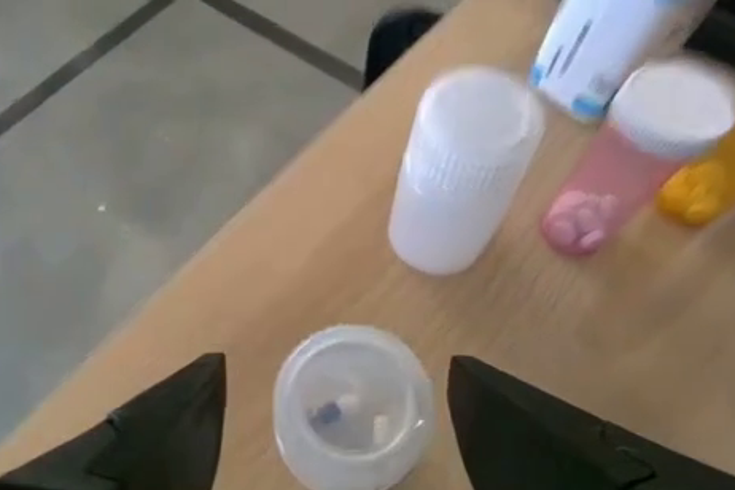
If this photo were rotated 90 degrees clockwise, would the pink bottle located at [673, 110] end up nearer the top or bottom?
bottom
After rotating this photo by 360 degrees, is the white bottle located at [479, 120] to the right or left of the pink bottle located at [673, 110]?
left
